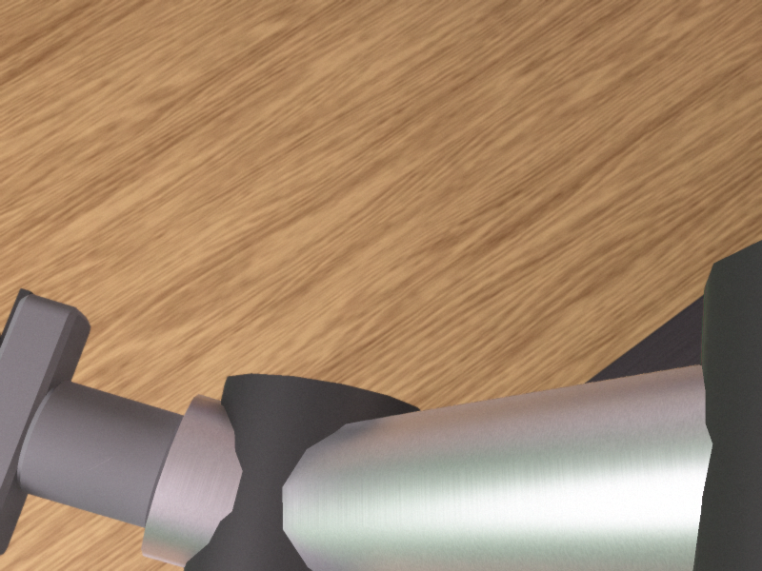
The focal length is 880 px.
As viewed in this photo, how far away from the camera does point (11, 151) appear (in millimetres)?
1744

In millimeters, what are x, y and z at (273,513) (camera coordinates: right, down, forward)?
(-48, 103, 397)

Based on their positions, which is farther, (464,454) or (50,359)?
(50,359)

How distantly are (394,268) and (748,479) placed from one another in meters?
1.430

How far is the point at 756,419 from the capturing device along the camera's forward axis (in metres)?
0.243

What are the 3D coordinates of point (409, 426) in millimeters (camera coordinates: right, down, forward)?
(12, 59, 369)

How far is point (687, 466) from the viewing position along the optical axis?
26.5 cm

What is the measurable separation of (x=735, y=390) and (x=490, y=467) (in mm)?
96

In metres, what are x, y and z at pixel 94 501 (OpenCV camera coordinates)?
(-0.136, 0.103, 0.420)

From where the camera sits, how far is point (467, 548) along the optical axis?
0.325 metres

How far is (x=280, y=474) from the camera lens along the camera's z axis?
403 millimetres

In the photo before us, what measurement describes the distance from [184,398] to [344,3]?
881mm

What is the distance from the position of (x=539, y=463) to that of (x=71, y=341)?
255 mm

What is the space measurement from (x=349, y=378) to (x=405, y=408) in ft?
3.857

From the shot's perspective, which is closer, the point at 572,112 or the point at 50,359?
the point at 50,359

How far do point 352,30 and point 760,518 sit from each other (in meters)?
1.705

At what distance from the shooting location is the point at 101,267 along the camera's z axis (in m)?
1.669

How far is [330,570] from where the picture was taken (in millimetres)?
382

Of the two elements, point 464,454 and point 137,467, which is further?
point 137,467

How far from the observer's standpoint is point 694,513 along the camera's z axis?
0.857 ft

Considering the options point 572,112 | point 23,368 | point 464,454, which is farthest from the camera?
point 572,112

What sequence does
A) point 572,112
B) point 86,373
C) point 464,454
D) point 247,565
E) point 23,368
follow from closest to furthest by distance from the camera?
point 464,454
point 247,565
point 23,368
point 86,373
point 572,112

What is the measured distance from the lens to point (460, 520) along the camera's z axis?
324mm
